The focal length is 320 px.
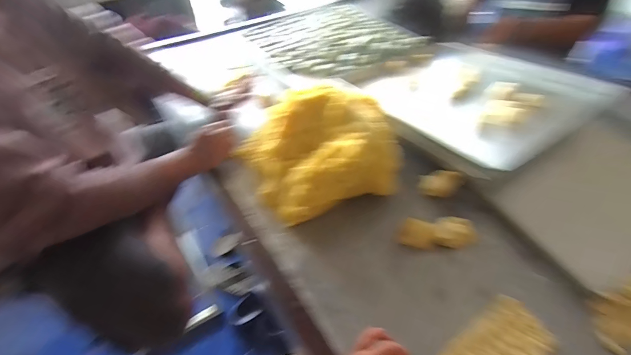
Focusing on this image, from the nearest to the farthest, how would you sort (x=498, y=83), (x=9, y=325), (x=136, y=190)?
(x=136, y=190) < (x=498, y=83) < (x=9, y=325)

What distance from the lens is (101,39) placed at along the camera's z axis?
0.645 m

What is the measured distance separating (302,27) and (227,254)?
3.008 feet

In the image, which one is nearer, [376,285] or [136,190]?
[376,285]

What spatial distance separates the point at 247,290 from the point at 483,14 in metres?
1.410

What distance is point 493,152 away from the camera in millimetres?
637

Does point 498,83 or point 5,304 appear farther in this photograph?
point 5,304

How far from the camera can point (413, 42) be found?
3.356 ft

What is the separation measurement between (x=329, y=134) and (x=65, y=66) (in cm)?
50.9

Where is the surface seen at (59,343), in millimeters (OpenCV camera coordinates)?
(-895, 578, 1113)

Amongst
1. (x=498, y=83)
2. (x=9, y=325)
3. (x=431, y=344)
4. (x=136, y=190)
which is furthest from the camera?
(x=9, y=325)

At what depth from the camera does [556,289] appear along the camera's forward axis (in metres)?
0.525

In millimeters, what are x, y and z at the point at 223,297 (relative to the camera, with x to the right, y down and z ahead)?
(-336, 439, 1172)

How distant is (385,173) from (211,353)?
967 mm

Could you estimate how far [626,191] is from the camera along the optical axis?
0.643 metres

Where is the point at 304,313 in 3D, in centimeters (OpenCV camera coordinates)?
(-1.7, 21.4, 50.2)

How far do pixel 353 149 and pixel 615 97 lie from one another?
699 mm

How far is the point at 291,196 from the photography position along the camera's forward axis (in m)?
0.578

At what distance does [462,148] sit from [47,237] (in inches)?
30.02

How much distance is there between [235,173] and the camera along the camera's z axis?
0.696 m

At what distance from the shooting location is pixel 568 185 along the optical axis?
740 mm

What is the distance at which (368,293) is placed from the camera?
20.26 inches

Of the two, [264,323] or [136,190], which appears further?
[264,323]
